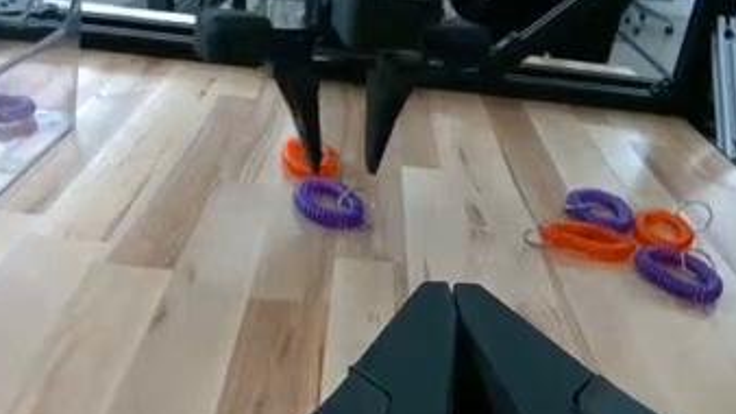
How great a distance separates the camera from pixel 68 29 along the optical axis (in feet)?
1.712

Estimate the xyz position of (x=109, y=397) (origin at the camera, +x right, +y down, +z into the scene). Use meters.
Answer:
(-0.109, 0.081, 0.304)

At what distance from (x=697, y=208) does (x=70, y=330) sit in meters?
0.453

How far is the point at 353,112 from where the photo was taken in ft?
2.118

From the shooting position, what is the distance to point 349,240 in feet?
1.450

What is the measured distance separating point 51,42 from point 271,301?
0.847 ft

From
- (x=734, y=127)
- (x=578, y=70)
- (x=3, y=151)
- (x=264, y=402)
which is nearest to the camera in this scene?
(x=264, y=402)

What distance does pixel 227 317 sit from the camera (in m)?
0.362

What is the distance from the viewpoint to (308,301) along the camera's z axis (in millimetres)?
380

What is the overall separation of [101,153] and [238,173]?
3.93 inches

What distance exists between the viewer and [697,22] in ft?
2.371

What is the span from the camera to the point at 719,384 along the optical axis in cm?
35.1

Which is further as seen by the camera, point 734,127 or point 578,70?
point 578,70

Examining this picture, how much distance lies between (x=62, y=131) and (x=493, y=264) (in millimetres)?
334

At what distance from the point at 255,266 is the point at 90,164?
0.172 m

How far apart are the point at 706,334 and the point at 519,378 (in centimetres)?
36.5

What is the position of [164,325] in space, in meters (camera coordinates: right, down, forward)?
(-0.099, 0.058, 0.350)

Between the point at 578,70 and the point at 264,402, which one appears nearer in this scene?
the point at 264,402

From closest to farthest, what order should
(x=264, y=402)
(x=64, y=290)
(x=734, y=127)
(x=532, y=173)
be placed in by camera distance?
(x=264, y=402) < (x=64, y=290) < (x=532, y=173) < (x=734, y=127)

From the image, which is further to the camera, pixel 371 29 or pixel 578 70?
pixel 578 70

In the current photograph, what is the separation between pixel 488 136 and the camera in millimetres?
630

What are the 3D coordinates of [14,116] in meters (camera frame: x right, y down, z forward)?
(-0.228, -0.059, 0.463)

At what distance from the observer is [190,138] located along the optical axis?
0.554 meters
